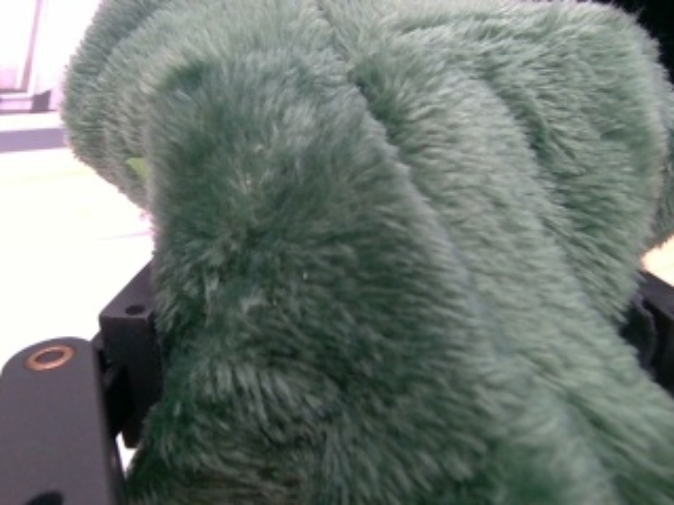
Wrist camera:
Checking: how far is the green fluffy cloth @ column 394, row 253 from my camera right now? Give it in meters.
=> 0.062m
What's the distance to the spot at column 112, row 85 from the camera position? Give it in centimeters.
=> 8.6cm
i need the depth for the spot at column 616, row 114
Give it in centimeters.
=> 7.2cm
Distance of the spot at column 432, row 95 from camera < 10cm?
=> yes
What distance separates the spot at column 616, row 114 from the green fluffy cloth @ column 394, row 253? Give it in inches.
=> 1.7in
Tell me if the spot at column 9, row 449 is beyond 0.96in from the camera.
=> yes
